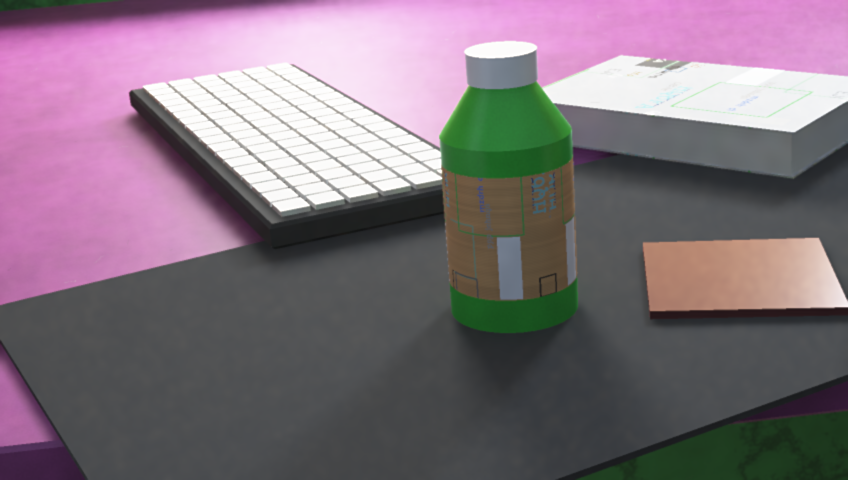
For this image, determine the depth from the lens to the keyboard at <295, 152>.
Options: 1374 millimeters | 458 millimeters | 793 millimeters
793 millimeters

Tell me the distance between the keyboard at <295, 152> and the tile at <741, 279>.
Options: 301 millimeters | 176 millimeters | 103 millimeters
301 millimeters

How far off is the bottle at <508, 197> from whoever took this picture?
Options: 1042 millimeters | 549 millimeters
549 millimeters

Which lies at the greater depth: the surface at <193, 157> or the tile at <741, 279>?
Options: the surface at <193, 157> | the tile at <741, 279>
the surface at <193, 157>

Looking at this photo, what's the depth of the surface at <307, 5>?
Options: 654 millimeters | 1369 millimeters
1369 millimeters

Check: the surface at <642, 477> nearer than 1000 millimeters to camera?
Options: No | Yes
No

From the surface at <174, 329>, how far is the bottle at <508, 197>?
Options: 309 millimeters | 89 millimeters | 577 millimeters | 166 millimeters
166 millimeters

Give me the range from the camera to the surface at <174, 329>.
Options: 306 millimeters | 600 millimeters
600 millimeters

